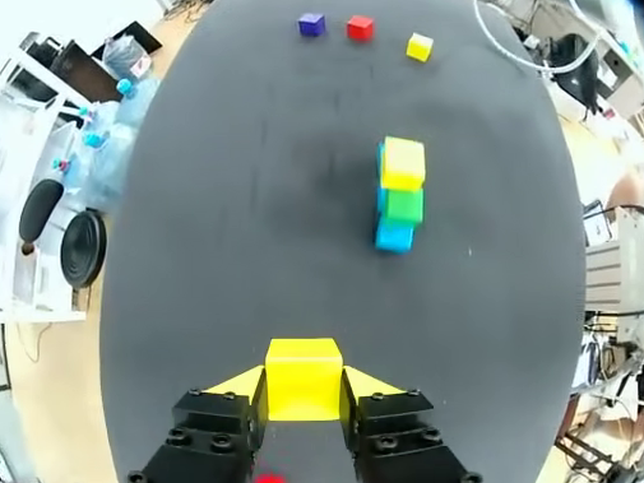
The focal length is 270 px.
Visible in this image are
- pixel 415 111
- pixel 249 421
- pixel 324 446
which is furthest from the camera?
pixel 415 111

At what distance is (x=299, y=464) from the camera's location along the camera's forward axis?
0.223 m

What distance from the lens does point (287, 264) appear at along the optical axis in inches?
10.63

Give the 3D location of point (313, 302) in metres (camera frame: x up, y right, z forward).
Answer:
(-0.060, -0.009, 0.261)

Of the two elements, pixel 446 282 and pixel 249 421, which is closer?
pixel 249 421

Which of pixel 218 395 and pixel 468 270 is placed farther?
pixel 468 270

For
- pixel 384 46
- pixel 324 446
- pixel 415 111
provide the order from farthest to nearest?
pixel 384 46, pixel 415 111, pixel 324 446

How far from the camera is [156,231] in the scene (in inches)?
11.34

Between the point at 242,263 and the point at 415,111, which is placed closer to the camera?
the point at 242,263

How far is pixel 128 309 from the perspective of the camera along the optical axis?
0.270 meters

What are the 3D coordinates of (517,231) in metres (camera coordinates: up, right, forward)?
(0.019, 0.234, 0.260)

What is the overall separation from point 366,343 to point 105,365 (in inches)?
14.07

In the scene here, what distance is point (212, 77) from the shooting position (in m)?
0.336

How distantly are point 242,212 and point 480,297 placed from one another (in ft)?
0.902

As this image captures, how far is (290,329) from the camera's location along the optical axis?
0.257 m

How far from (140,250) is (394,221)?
0.976ft

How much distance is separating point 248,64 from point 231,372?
42.3 centimetres

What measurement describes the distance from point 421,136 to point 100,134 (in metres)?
1.186

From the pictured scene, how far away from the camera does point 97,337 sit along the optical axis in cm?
102.4

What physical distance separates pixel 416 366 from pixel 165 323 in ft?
0.933

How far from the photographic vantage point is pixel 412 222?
21.4 centimetres

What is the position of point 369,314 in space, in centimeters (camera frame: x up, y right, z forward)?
(-7.1, 4.7, 25.5)

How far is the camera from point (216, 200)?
0.290 m
